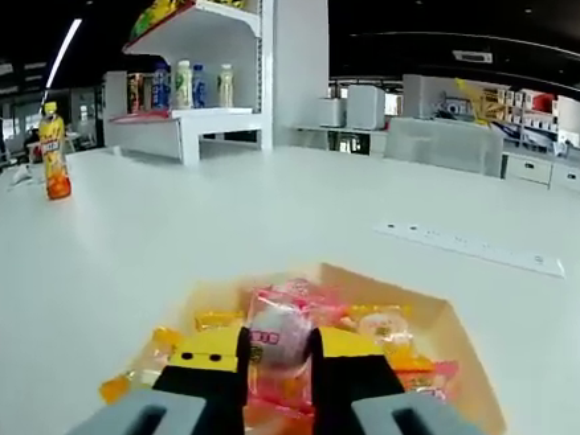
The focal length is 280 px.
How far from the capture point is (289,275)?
218 mm

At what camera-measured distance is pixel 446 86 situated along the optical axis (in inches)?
211.92

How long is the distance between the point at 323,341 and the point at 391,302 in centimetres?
11.2

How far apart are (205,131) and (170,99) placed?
327 mm

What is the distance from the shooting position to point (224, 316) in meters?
0.179

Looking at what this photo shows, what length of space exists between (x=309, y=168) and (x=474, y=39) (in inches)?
217.78

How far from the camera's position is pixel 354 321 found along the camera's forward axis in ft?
0.564

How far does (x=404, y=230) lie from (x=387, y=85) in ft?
21.063

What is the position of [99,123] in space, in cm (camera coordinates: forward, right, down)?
(515.1, -445.9, -212.7)

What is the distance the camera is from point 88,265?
258mm

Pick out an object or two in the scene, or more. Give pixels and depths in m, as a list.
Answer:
- bowl [465,365]: 0.122 m
- pink-wrapped marshmallow [280,332]: 0.107 m

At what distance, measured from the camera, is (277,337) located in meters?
0.107

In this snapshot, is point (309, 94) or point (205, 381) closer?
point (205, 381)

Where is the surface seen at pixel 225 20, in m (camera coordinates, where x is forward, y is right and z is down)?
(0.771, -0.219, -0.682)

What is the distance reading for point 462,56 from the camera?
4.433 m

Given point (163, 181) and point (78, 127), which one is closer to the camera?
point (163, 181)

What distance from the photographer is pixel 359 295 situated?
0.662ft
